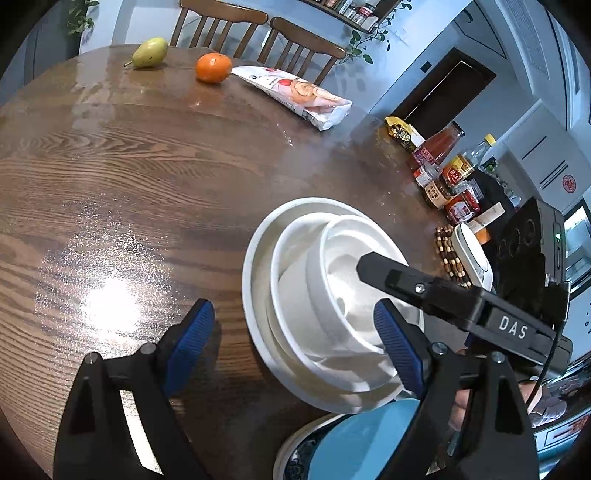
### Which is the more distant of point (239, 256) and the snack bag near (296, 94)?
The snack bag near (296, 94).

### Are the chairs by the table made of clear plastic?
No, they look like brown wood.

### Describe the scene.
A black gripper with two fingers reaches over a round, dark wooden table holding a stack of white dishes, with blue dishware beside it. Farther back are a pear, an orange, a packet and a group of bottles and jars. Wooden chairs stand at the far side, and the room continues behind with pale walls and a dark door.

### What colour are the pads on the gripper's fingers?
The pads are dark blue.

